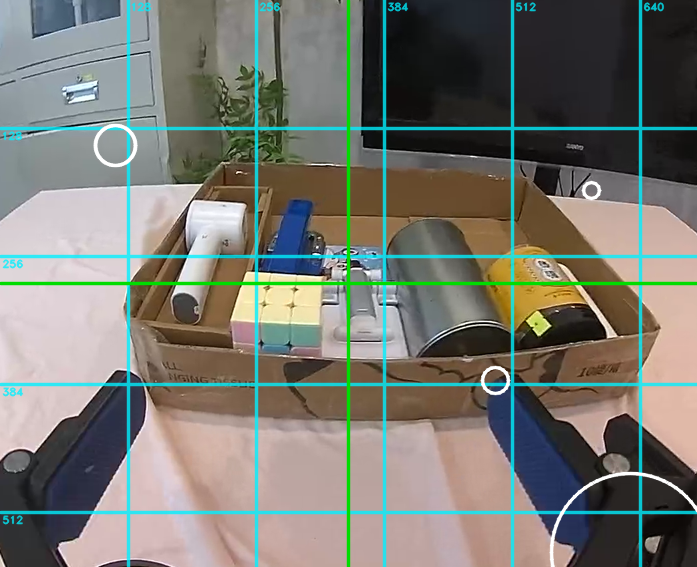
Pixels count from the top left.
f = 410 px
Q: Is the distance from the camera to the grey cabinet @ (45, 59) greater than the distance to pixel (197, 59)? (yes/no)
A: no
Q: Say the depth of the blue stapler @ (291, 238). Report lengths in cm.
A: Roughly 36.2 cm.
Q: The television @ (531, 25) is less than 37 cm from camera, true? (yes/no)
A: no
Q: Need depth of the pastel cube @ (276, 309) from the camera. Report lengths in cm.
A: Depth: 26.4 cm.
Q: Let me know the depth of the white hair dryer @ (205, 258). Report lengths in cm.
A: About 33.8 cm from the camera.
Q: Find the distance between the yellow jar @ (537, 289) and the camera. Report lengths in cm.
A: Somewhere near 30.9 cm.
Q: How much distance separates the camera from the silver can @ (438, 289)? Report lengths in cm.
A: 32.2 cm from the camera.
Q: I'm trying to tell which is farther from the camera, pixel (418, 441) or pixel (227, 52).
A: pixel (227, 52)
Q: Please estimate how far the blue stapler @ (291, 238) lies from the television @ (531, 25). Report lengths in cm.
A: Close to 84.0 cm.
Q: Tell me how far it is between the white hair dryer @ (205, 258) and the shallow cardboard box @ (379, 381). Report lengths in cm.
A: Just about 18.1 cm.
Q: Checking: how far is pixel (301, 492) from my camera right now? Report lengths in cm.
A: Depth: 24.9 cm.
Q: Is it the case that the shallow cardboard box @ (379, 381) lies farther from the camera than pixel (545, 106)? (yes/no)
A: no
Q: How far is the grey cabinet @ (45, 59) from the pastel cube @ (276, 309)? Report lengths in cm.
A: approx 91.3 cm
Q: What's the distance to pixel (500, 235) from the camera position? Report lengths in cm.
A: It's roughly 55.2 cm from the lens.
